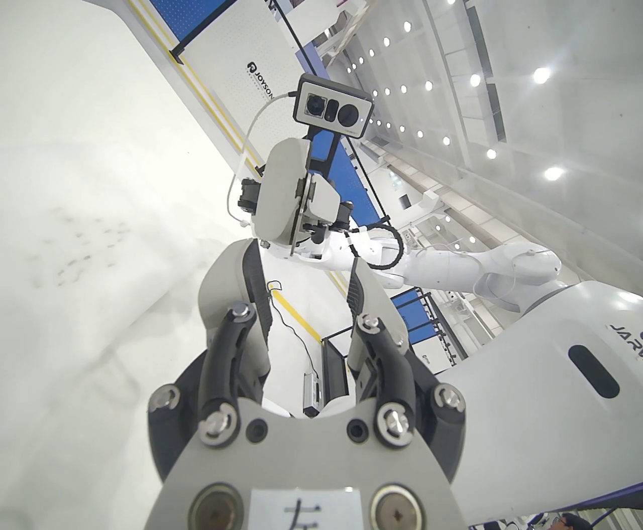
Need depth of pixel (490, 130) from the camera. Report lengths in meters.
~4.414 m.
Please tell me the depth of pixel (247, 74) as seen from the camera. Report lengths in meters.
~2.301 m.
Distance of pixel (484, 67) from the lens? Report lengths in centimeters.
~378.5 cm.
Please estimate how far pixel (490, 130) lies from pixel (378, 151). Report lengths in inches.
~109.3 in.
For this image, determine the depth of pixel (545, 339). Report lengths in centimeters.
~32.4 cm.
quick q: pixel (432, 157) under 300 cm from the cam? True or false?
False.
